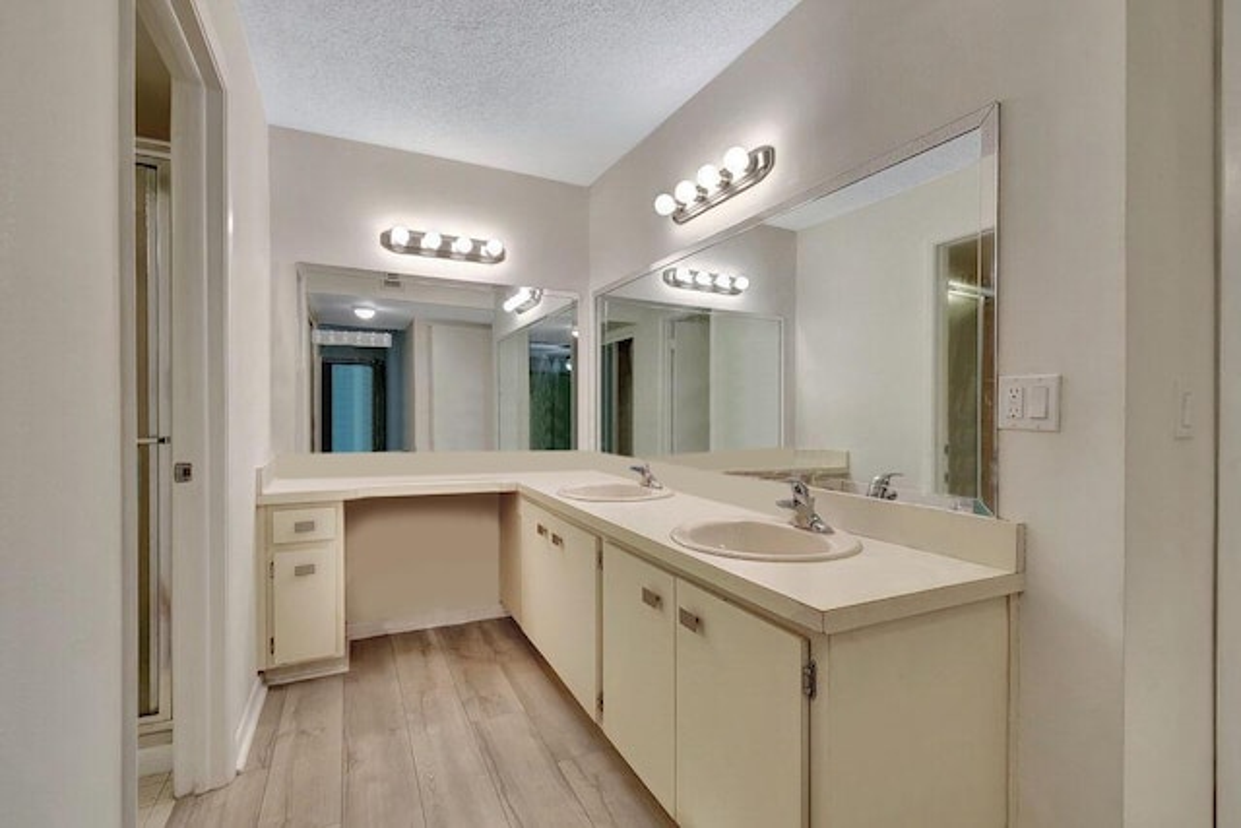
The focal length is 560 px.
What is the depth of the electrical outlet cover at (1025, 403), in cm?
114.7
